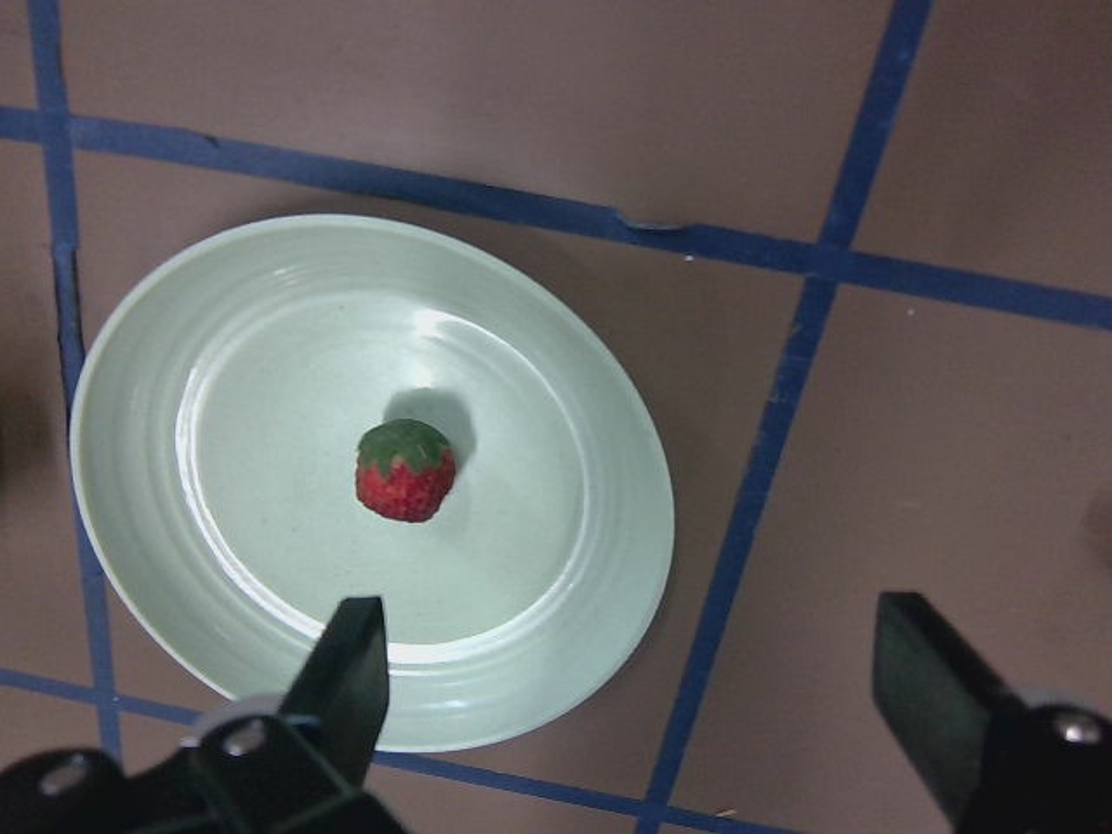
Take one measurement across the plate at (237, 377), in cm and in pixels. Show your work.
Real size ≈ 19.4 cm
Opposite edges: (80, 380), (666, 577)
Size in pixels = √((666 - 80)² + (577 - 380)²) = 618 px
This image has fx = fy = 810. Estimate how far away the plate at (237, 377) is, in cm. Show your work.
Distance = focal length · real size / size in pixels = 810 · 19.4 / 618 = 25.4 cm
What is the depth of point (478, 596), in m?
0.294
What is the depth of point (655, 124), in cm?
22.7
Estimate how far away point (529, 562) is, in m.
0.285
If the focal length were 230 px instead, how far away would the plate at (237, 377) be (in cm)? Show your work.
Distance = focal length · real size / size in pixels = 230 · 19.4 / 618 = 7.2 cm
